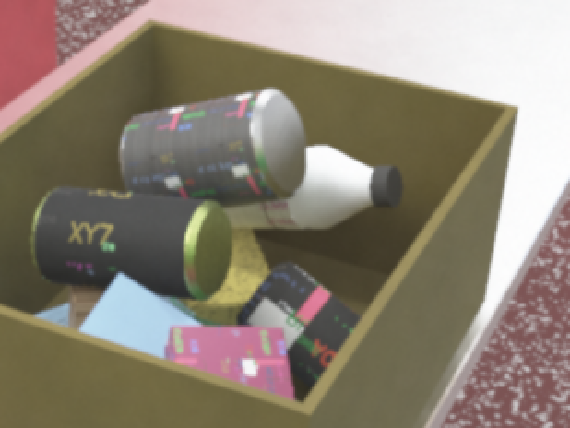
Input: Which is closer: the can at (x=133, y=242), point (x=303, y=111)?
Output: can at (x=133, y=242)
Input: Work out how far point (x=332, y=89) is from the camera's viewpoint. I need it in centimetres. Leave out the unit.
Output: 112.8
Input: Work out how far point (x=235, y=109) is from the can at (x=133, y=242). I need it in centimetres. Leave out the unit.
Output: 11.0
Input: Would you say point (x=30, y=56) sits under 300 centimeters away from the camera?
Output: Yes
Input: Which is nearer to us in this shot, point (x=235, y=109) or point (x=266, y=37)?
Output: point (x=235, y=109)
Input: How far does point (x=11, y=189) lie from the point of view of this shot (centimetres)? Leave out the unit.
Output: 101.6
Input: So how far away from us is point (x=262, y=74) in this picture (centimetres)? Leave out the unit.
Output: 114.6
